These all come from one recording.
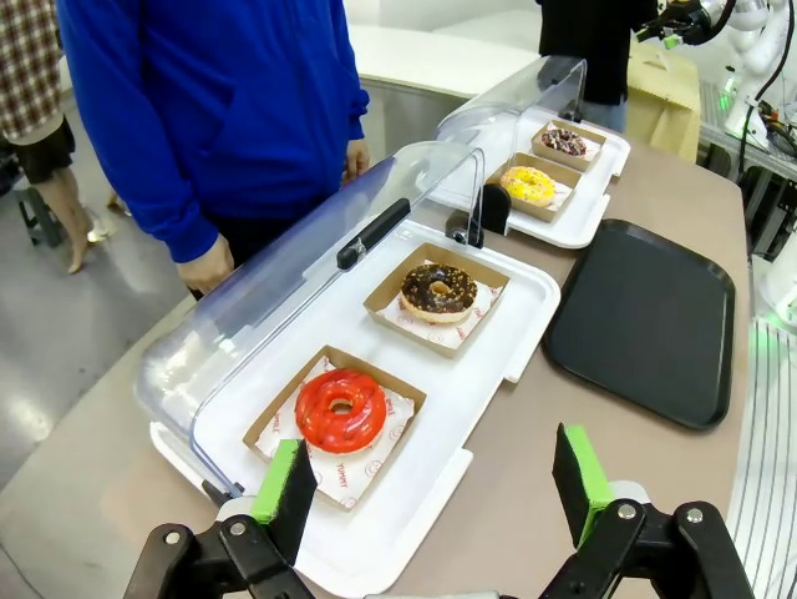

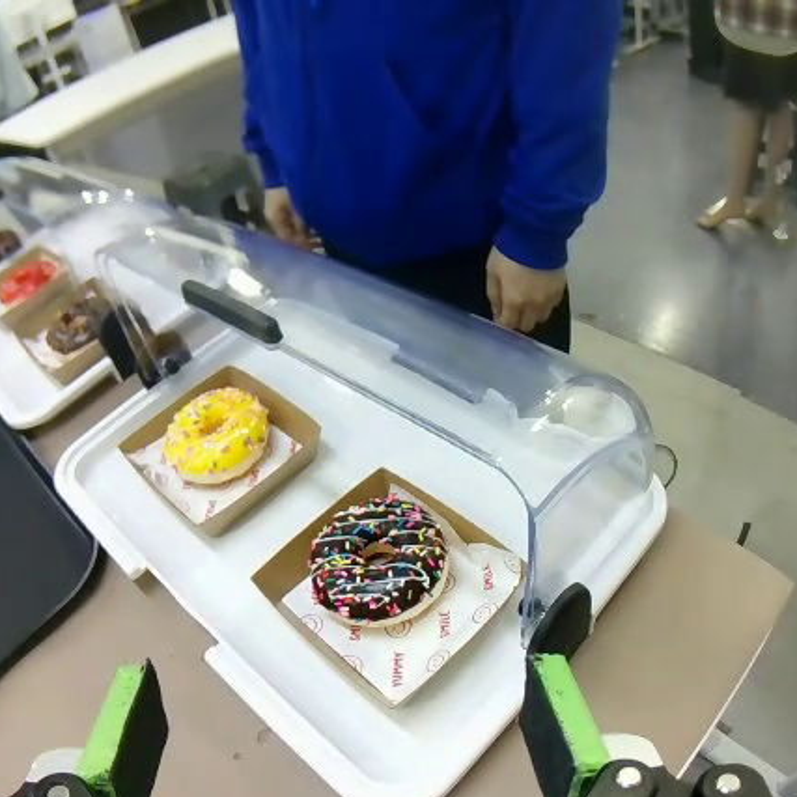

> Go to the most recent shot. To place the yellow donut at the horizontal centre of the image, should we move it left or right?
right
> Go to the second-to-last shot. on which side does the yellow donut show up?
right
